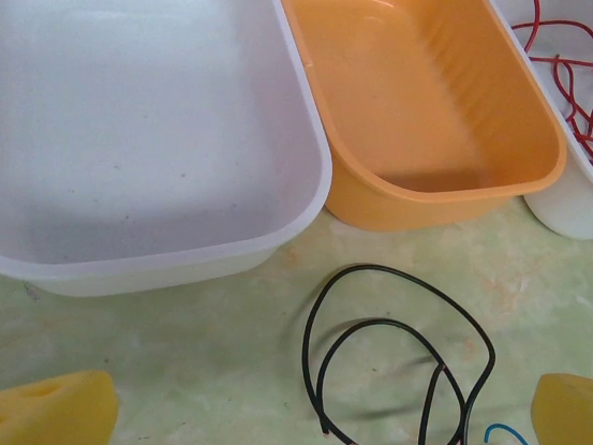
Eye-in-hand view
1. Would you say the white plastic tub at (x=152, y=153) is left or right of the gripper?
Left, that's it.
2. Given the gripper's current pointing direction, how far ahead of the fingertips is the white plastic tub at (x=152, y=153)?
172 mm more.
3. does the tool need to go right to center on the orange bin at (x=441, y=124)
yes
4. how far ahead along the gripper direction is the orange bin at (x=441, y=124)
Approx. 263 mm.
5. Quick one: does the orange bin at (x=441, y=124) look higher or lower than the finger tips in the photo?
In the photo, the orange bin at (x=441, y=124) appears higher than the finger tips.
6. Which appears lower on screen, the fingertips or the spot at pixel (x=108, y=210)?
In the shot, the fingertips appear lower than the spot at pixel (x=108, y=210).
